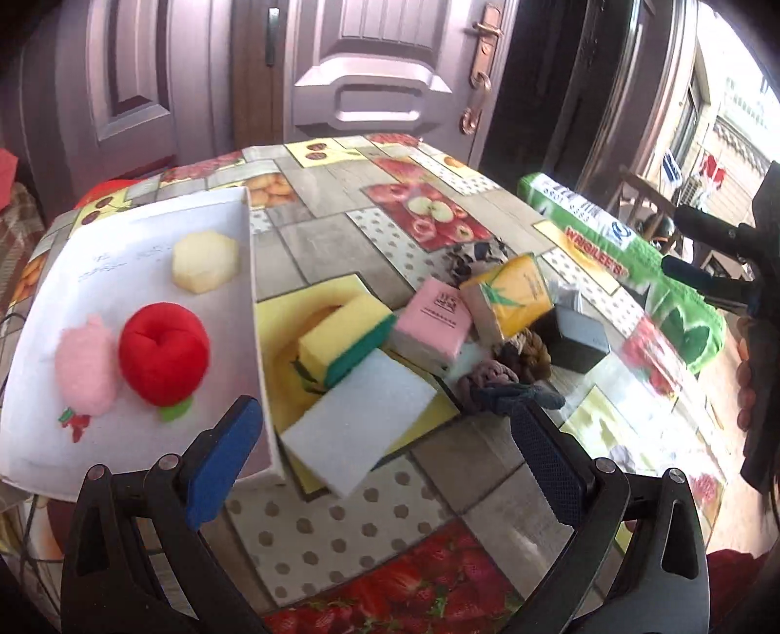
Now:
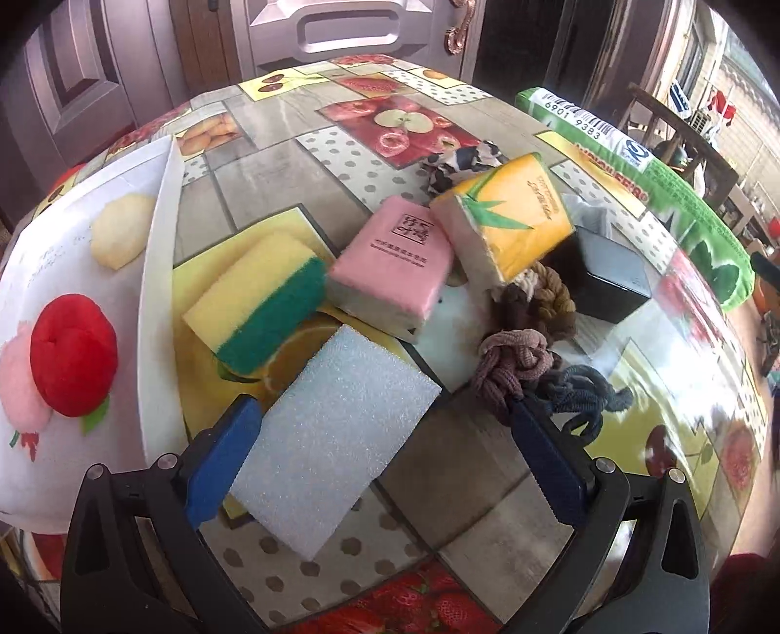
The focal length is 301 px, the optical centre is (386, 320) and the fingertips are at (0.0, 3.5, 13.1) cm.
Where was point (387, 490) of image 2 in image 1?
[426, 471]
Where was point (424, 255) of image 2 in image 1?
[455, 320]
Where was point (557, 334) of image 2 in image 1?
[537, 376]
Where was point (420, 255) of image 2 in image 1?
[452, 320]
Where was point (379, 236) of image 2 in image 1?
[425, 305]
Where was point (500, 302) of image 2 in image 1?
[500, 354]
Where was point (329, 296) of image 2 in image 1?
[389, 342]
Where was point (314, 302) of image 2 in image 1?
[378, 344]
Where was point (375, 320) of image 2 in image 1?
[419, 360]
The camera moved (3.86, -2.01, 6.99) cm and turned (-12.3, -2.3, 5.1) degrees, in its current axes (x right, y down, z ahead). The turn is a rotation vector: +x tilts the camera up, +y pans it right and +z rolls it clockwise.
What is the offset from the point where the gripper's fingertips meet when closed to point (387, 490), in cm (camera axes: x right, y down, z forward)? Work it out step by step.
In image 1: (426, 471)
Lens distortion: significant, but it mostly cancels in the depth
With the camera's turn undone = (426, 471) rotated by (12.3, 2.3, -5.1) degrees = (444, 393)
Shift in y = 393 - 490 = -97 px
Pixels from centre = 393 - 320 = 73 px
Depth = (focal length * move down - pixels from centre * move ahead) / shift = (301 * (-2.01) - 73 * 6.99) / (-97) = (-605.01 - 510.27) / (-97) = -1115.28 / (-97) = 11.5 cm
Right of the camera ~ 0.1 cm
Down from the camera ~ 7.3 cm
From the fingertips = (right, down, depth) - fingertips = (0.1, 7.3, 11.5) - (0.0, 3.5, 13.1) = (0.1, 3.8, -1.6) cm
If I closed now, would that point be between the fingertips? no
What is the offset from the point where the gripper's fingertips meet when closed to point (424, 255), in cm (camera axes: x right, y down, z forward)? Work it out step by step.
In image 1: (455, 320)
Lens distortion: small
With the camera's turn undone = (455, 320) rotated by (12.3, 2.3, -5.1) degrees = (467, 247)
Shift in x = 467 - 424 = 43 px
Pixels from centre = 467 - 386 = 81 px
Depth = (focal length * move right - pixels from centre * move ahead) / shift = (301 * 3.86 - 81 * 6.99) / 43 = (1161.86 - 566.19) / 43 = 595.67 / 43 = 13.9 cm
Right of the camera = (x - centre x) * depth / focal length = (424 - 386) * 13.9 / 301 = 1.8 cm
Down from the camera = (y - centre y) * depth / focal length = (255 - 320) * 13.9 / 301 = -3.0 cm
From the fingertips = (right, down, depth) - fingertips = (1.8, -3.0, 13.9) - (0.0, 3.5, 13.1) = (1.8, -6.5, 0.8) cm
If I closed now, would that point be between the fingertips? no
